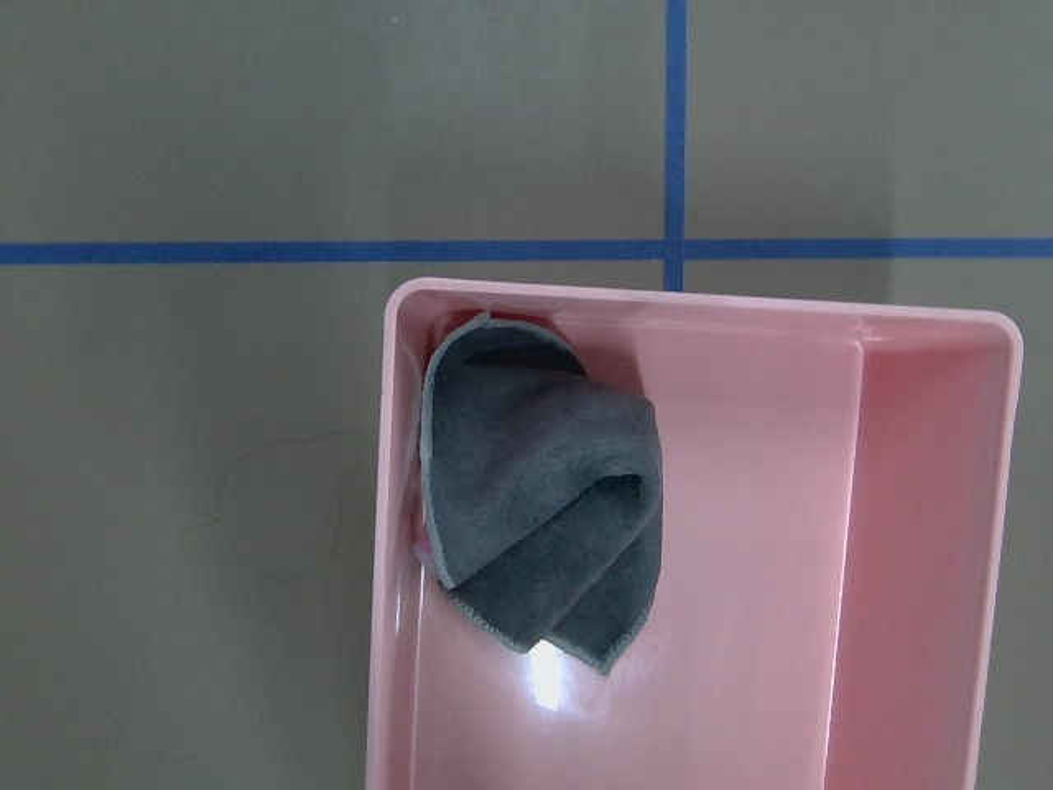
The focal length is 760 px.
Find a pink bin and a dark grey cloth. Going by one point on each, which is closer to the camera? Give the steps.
Pink bin: at (810, 650), depth ≈ 40.5 cm
Dark grey cloth: at (538, 456), depth ≈ 33.0 cm
Comparison: 33.0 < 40.5
Closer: dark grey cloth
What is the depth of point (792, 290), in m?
0.390
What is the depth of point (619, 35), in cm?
37.2
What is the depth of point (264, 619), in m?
0.388
